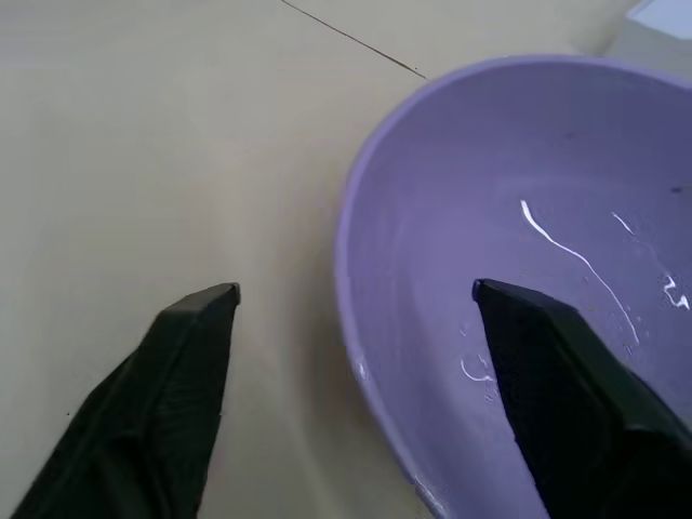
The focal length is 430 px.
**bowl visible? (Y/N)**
Y

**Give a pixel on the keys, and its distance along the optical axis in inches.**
Keys not found

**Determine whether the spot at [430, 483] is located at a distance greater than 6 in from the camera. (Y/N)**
N

